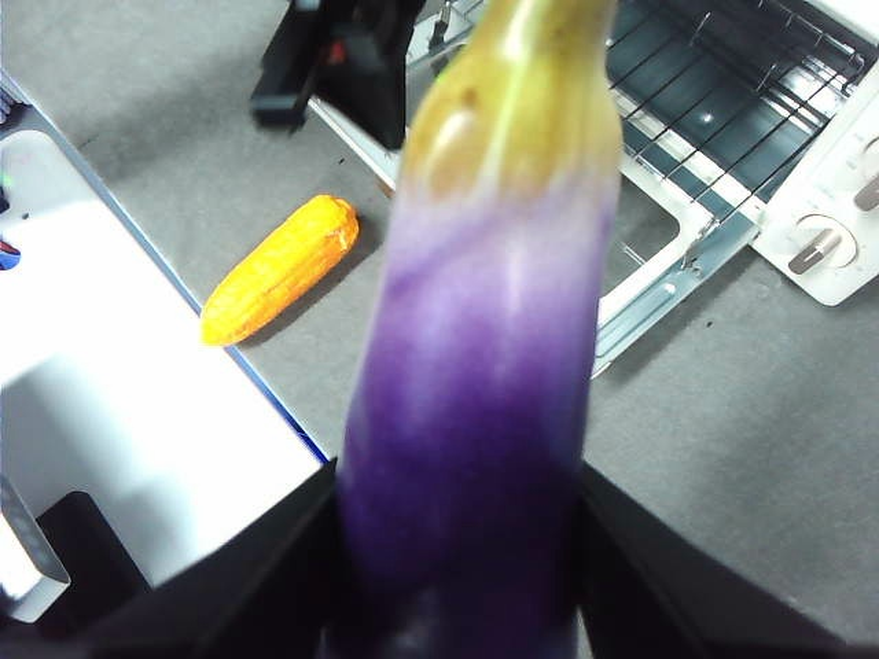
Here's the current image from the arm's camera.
In the real world, how wide is the corn cob near x=282, y=268 in mm? Answer in a sentence.
=> The breadth of the corn cob near x=282, y=268 is about 45 mm.
distance camera the dark grey table near x=742, y=453
(Unit: mm) Answer in a sentence.
=> Seen from the camera, the dark grey table near x=742, y=453 lies at a depth of 403 mm.
How long is the corn cob near x=282, y=268, as best you can tell in mm? Answer in a sentence.
=> The length of the corn cob near x=282, y=268 is about 139 mm.
depth check: the eggplant near x=481, y=356 vs the oven near x=824, y=206, which is farther
Answer in a sentence.
=> Out of the eggplant near x=481, y=356 and the oven near x=824, y=206, the one further from the camera is the oven.
